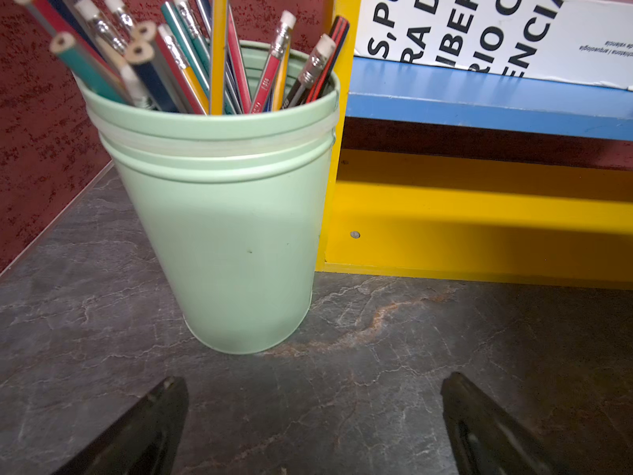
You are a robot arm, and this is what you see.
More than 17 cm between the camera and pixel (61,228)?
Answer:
Yes
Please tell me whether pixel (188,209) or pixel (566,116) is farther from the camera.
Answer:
pixel (566,116)
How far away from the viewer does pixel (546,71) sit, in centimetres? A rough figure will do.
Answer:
19
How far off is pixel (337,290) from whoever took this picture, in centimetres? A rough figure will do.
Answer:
23
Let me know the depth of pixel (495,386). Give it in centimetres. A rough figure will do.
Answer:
19
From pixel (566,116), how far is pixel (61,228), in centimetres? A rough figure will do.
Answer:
40
